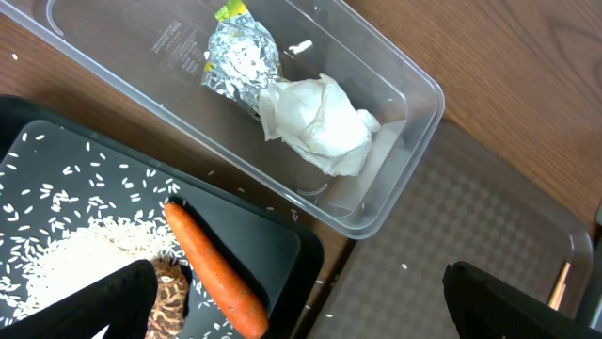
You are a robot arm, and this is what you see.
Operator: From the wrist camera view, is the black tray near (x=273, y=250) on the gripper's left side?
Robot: Yes
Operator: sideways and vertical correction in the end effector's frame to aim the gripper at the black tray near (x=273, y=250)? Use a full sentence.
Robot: The alignment correction needed for the black tray near (x=273, y=250) in the gripper frame is 1.1 inches left and 4.8 inches down.
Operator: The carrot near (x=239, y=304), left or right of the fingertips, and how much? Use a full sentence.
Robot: Lining my fingers up with the carrot near (x=239, y=304) takes a sideways move of 2.1 inches left.
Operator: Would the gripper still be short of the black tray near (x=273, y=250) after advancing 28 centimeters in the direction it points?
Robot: No
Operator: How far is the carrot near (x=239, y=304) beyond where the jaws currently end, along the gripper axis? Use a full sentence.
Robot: Only counting the approach direction, the carrot near (x=239, y=304) is forward of the fingertip plane by 4.2 inches.
